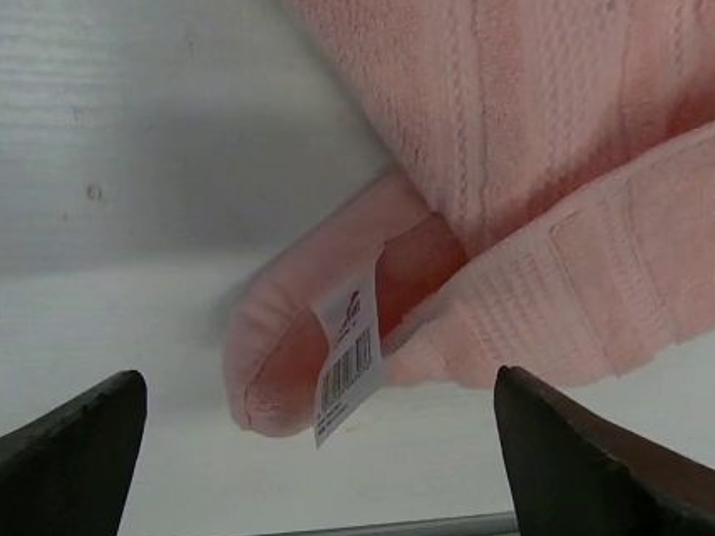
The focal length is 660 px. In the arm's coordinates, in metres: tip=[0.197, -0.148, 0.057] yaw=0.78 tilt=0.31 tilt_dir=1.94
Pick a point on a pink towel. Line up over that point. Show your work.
Pink towel: pixel (612, 69)
Going straight down, the gripper lands at: (307, 274)
Error right in the image ≈ 0.081 m
Error up in the image ≈ 0.055 m
Image right, in the arm's axes = (cos(yaw), sin(yaw)) = (cos(0.78), sin(0.78)) = (0.711, 0.703)
Image up, in the arm's axes = (-sin(yaw), cos(yaw)) = (-0.703, 0.711)
Move = error right · image right + error up · image up = 0.081 · (0.711, 0.703) + 0.055 · (-0.703, 0.711) = (0.019, 0.096) m
New position = tip + move = (0.197, -0.148) + (0.019, 0.096) = (0.216, -0.052) m
Distance to move = √(0.019² + 0.096²) = 0.098 m
Lined up before the move (within 0.02 m)? 0.098 ≥ 0.02, so no
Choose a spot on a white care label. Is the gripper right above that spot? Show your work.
White care label: pixel (352, 376)
Going straight down, the gripper lands at: (307, 274)
Error right in the image ≈ 0.008 m
Error up in the image ≈ -0.008 m
Image right, in the arm's axes = (cos(yaw), sin(yaw)) = (cos(0.78), sin(0.78)) = (0.711, 0.703)
Image up, in the arm's axes = (-sin(yaw), cos(yaw)) = (-0.703, 0.711)
Move = error right · image right + error up · image up = 0.008 · (0.711, 0.703) + (-0.008) · (-0.703, 0.711) = (0.011, 0.000) m
New position = tip + move = (0.197, -0.148) + (0.011, 0.000) = (0.208, -0.148) m
Distance to move = √(0.011² + 0.000²) = 0.011 m
Lined up (within 0.02 m)? 0.011 < 0.02, so yes
